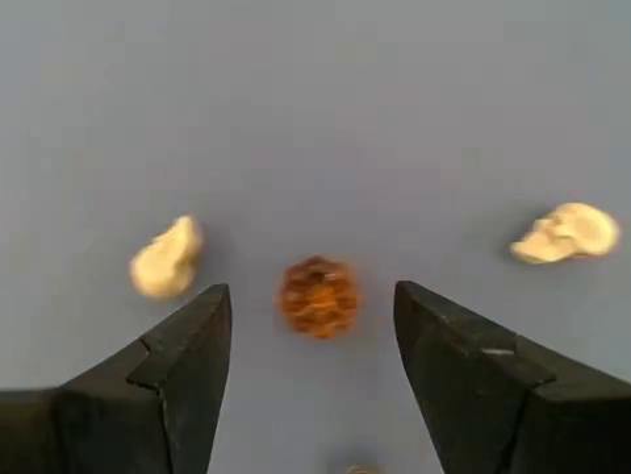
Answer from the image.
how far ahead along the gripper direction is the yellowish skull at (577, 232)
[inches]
0.4 inches.
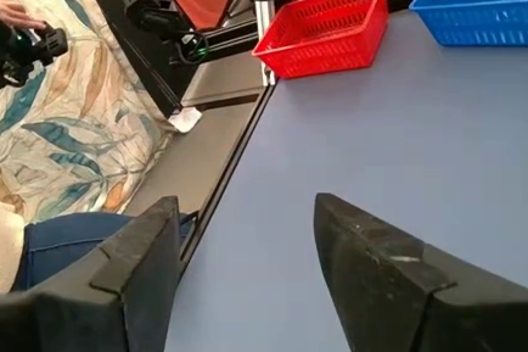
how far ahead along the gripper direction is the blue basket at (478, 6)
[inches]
10.8 inches.
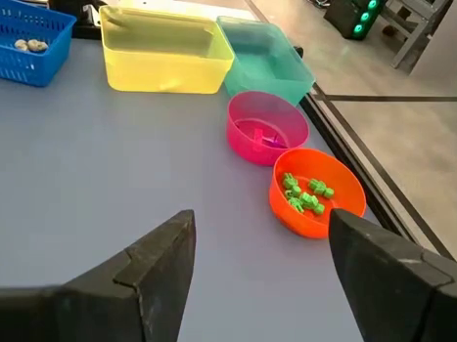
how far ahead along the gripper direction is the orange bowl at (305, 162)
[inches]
12.0 inches.
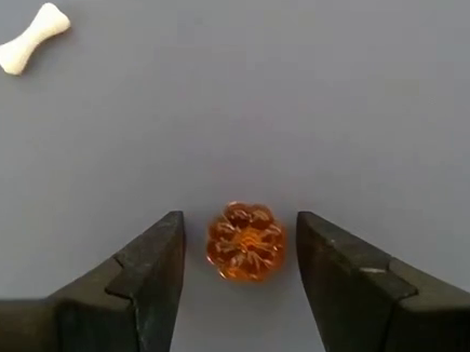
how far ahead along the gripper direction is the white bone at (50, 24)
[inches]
0.8 inches.
